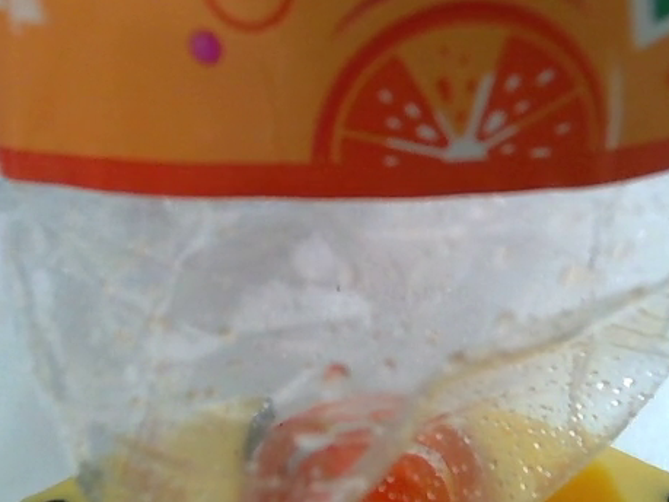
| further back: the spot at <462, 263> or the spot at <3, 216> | The spot at <3, 216> |
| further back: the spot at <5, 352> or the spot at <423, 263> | The spot at <5, 352> |
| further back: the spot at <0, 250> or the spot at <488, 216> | The spot at <0, 250> |
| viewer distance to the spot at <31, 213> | 21.6 cm |
